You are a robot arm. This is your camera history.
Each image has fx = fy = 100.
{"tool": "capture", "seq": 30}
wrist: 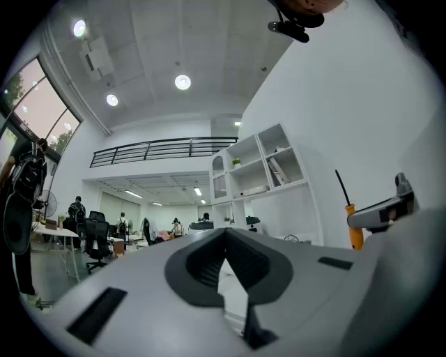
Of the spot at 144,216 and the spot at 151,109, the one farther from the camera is the spot at 144,216.
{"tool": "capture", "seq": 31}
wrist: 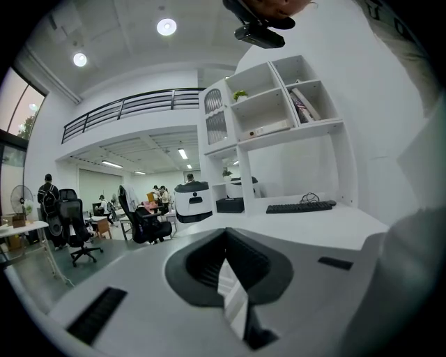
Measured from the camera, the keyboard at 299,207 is 0.59 m away.
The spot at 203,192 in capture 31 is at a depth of 1.33 m.
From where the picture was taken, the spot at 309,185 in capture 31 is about 0.91 m away.
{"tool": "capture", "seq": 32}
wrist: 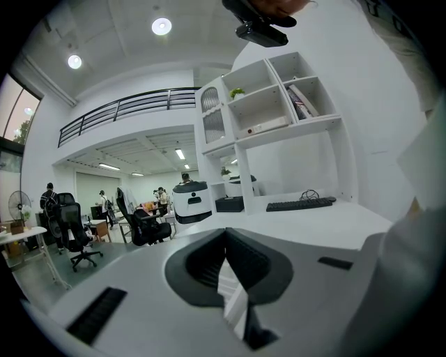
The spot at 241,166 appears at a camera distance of 0.72 m.
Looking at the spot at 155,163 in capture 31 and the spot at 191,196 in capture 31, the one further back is the spot at 155,163 in capture 31.
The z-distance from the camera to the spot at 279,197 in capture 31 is 0.78 m.
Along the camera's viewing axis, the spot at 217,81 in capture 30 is 3.34 m out.
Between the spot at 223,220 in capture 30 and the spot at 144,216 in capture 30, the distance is 6.34 m.
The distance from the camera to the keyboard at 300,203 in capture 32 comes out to 0.60 m.
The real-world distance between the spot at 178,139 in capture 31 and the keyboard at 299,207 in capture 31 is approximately 3.64 m.
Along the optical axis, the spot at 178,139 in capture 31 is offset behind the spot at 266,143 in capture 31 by 2.51 m.
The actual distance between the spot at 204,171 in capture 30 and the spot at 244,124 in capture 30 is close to 1.77 m.
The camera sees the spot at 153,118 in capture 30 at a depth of 3.68 m.
